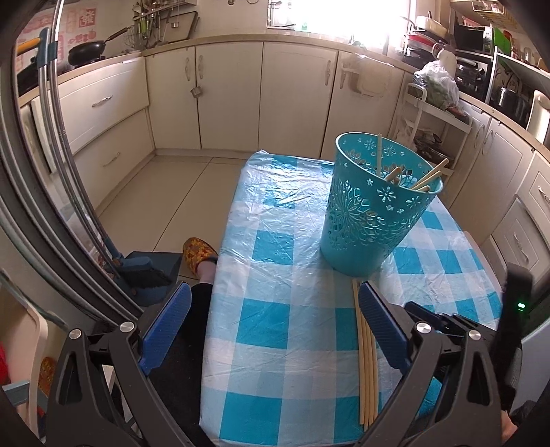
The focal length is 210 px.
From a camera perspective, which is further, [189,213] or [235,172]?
[235,172]

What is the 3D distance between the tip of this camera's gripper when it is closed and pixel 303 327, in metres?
0.124

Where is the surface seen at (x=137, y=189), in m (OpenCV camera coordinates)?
(-0.790, -0.197, 1.040)

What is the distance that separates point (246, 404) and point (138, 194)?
3.879 feet

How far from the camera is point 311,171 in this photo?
17.26 inches

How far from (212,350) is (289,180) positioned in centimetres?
32.7

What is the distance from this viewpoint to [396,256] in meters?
0.298

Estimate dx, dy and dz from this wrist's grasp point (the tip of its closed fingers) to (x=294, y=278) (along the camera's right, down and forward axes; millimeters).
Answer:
(27, 35, 133)

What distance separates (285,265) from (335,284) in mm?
71

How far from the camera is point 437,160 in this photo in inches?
30.75

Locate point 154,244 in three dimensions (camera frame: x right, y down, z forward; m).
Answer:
(-0.504, 0.090, 0.797)

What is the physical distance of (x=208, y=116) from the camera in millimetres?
1069

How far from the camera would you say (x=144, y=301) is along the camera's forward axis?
559mm

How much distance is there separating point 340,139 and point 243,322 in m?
0.233

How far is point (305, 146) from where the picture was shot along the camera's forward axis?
1159 mm

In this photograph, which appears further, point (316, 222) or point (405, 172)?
point (316, 222)

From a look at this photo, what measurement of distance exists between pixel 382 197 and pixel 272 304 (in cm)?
16.6

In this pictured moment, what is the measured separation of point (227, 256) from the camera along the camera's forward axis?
10.92 inches

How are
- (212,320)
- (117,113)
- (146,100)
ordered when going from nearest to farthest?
(212,320) → (117,113) → (146,100)

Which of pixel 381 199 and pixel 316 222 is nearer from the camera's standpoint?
pixel 381 199

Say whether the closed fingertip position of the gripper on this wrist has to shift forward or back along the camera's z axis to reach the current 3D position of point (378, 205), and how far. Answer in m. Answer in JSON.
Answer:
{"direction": "forward", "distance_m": 0.047}

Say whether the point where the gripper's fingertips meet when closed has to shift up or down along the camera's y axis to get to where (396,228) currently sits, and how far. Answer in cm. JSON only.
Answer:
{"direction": "up", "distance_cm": 3.0}

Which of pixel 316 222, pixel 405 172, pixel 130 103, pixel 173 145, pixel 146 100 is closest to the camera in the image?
pixel 405 172

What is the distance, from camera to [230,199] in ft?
3.365

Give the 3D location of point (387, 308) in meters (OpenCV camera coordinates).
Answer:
(0.051, 0.038, 0.080)

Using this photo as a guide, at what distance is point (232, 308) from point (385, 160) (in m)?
0.275

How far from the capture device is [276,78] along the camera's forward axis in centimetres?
89.0
